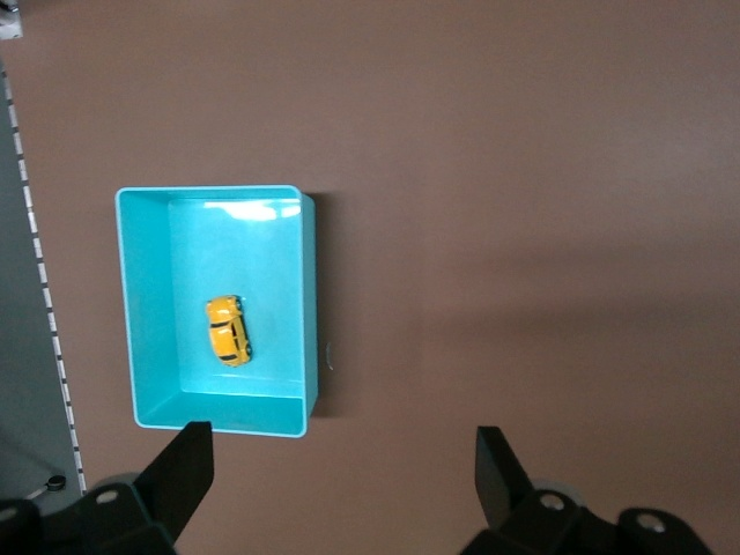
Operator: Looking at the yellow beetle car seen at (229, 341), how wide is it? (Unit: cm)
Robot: roughly 5.0 centimetres
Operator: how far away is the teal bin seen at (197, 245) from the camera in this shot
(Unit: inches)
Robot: 26.3 inches, roughly.
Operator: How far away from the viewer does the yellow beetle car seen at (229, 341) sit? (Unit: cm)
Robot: It's 64.1 centimetres away.
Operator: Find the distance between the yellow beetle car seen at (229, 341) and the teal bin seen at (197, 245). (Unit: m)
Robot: About 0.154 metres, straight-line.
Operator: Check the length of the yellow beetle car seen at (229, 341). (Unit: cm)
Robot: Best guess, 10.3 centimetres.
